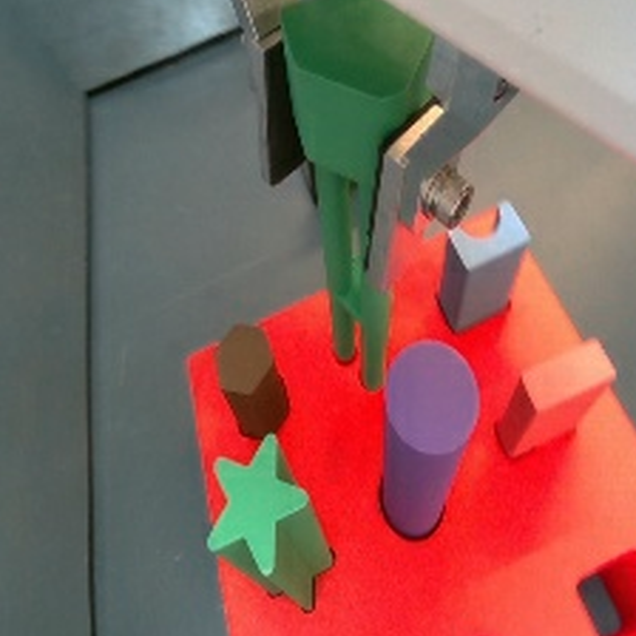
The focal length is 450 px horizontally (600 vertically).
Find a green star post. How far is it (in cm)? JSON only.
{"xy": [265, 515], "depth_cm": 14.8}
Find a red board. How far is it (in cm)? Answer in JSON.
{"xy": [535, 529], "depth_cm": 22.5}
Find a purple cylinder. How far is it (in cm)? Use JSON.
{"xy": [427, 430], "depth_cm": 15.3}
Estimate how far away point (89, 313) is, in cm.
38.4
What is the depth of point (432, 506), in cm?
19.5
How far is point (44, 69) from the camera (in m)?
0.474
